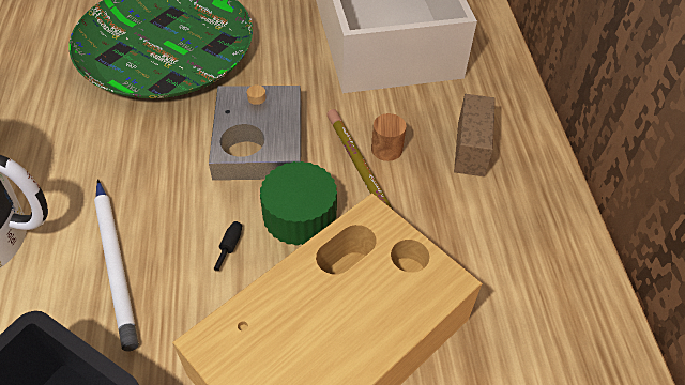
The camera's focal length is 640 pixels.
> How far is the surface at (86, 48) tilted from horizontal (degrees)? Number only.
38
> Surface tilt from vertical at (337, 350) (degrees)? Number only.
90
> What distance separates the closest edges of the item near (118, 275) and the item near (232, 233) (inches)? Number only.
2
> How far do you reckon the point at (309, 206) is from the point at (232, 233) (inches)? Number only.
2
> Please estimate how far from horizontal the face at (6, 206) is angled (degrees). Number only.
86
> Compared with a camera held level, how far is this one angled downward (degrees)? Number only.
52
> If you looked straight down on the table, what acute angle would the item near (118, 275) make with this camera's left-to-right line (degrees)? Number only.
69
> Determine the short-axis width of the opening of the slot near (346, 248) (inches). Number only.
1
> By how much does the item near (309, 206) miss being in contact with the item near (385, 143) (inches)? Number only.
2
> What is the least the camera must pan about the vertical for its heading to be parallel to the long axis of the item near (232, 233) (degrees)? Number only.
14
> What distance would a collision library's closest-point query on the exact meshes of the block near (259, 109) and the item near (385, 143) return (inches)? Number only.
2
